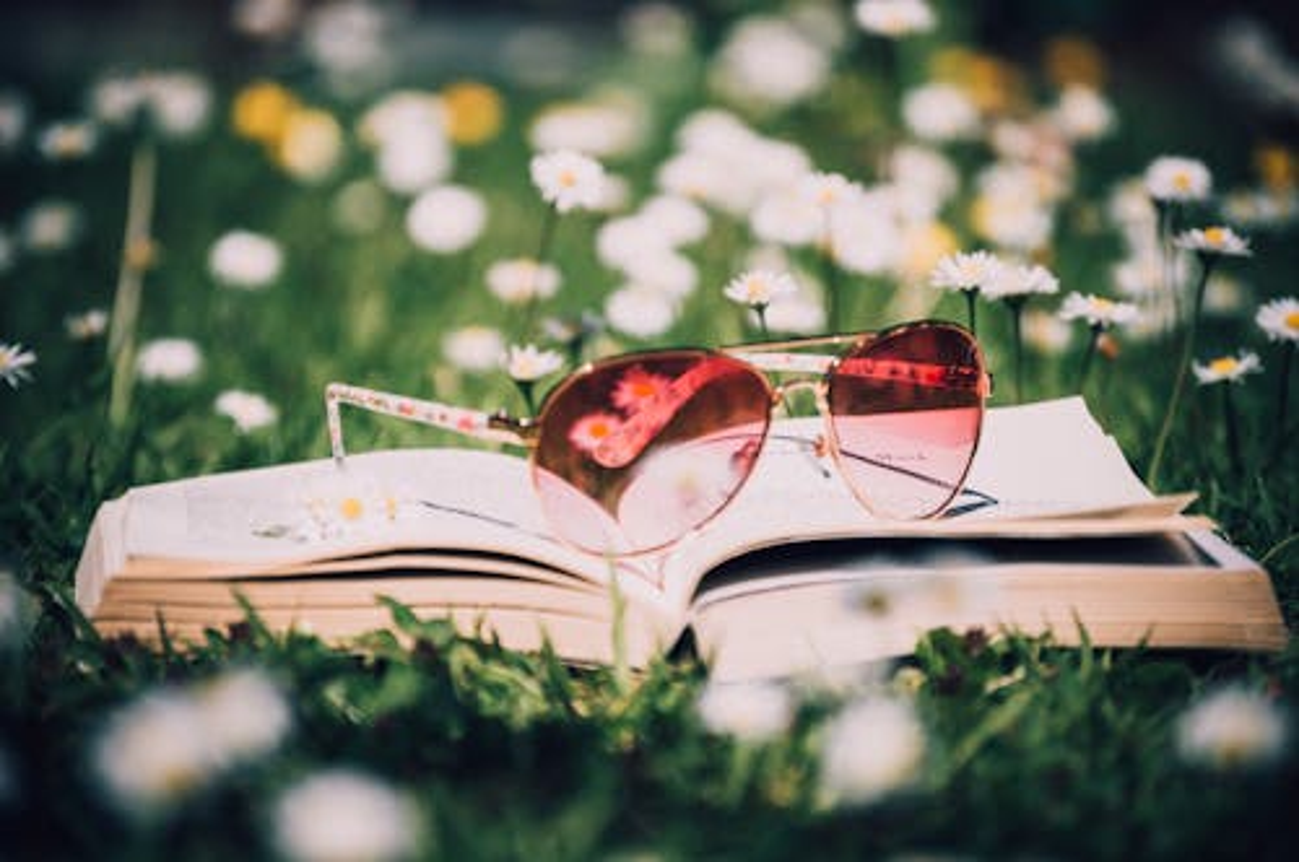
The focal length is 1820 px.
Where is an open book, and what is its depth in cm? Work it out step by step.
Position in the image: (710, 585)
Edge pixels: (87, 554), (1261, 575)
Apparent size = sqrt((1261 - 87)^2 + (575 - 554)^2) = 1174 px
Real size: about 26.8 cm
Distance from the camera = focal length * real size / apparent size = 1820 * 26.8 / 1174 = 41.5 cm
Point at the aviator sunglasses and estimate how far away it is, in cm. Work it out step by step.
Position in the image: (720, 421)
Edge pixels: (336, 458), (980, 406)
Apparent size = sqrt((980 - 336)^2 + (458 - 406)^2) = 646 px
Real size: about 15.7 cm
Distance from the camera = focal length * real size / apparent size = 1820 * 15.7 / 646 = 44.2 cm
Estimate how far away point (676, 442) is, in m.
0.444
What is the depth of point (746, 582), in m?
0.415
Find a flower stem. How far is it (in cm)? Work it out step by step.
Position in the image: (131, 276)
Edge pixels: (115, 424), (146, 136)
Apparent size = sqrt((146 - 115)^2 + (424 - 136)^2) = 290 px
Real size: about 10.2 cm
Distance from the camera = focal length * real size / apparent size = 1820 * 10.2 / 290 = 64.0 cm
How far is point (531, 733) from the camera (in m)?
0.401
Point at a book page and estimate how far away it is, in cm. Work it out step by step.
Position in the image: (349, 512)
Edge pixels: (126, 517), (609, 564)
Apparent size = sqrt((609 - 126)^2 + (564 - 517)^2) = 485 px
Real size: about 11.5 cm
Distance from the camera = focal length * real size / apparent size = 1820 * 11.5 / 485 = 43.2 cm
